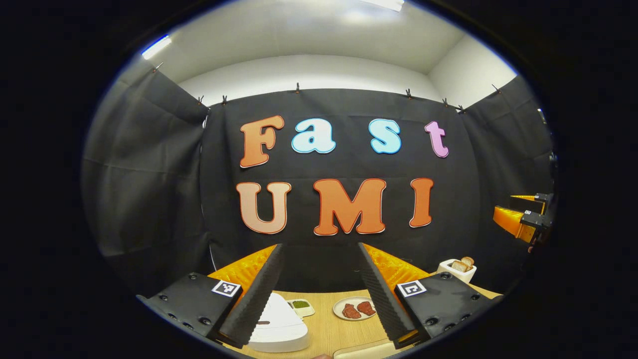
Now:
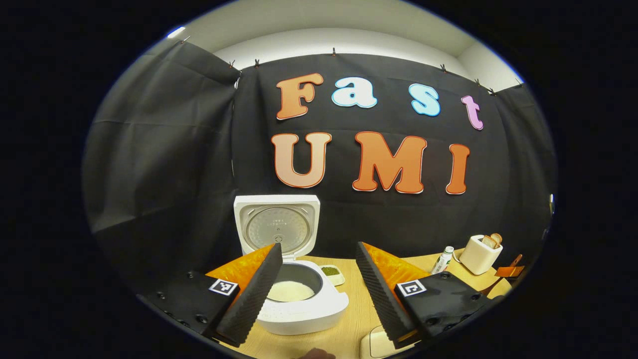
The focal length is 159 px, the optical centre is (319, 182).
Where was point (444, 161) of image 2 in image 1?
[405, 198]
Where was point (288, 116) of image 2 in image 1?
[250, 165]
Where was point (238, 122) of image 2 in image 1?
[206, 166]
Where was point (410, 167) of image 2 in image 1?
[369, 210]
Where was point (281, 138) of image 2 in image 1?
[245, 187]
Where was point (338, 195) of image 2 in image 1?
[302, 240]
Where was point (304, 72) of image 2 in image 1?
[267, 114]
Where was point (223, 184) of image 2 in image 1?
[195, 227]
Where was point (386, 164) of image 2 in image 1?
[345, 209]
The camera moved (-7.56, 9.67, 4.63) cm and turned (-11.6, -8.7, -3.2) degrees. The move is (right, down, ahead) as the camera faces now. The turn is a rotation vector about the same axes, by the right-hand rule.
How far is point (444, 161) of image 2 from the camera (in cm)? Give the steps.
Match in image 1: (405, 198)
Lens distortion: too large to triangulate
Estimated depth ≈ 59.7 cm
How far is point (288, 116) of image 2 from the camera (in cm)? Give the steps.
Match in image 1: (250, 165)
Lens distortion: too large to triangulate
Estimated depth ≈ 79.1 cm
